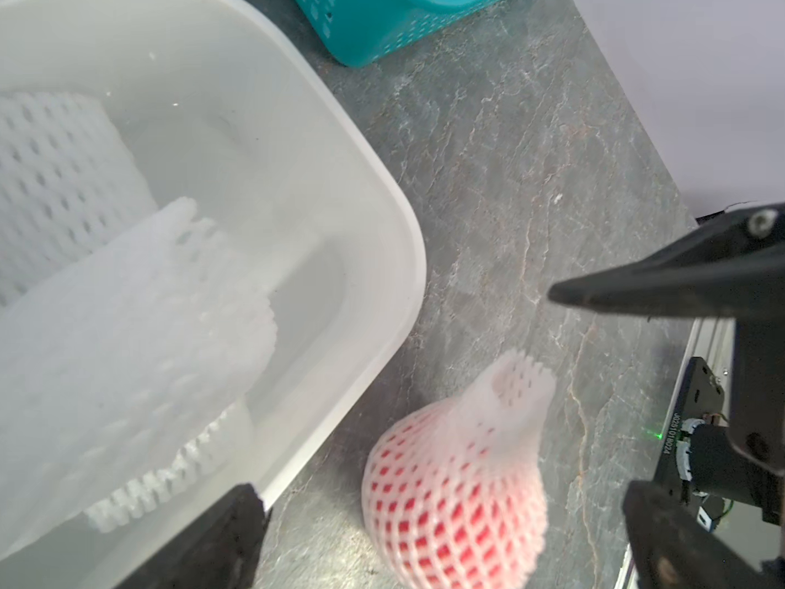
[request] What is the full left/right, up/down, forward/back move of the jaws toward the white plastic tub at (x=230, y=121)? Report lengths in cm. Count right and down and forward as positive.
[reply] [-10.6, -7.6, +14.7]
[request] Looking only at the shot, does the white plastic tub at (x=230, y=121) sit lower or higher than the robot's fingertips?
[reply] higher
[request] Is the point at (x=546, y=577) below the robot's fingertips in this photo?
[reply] yes
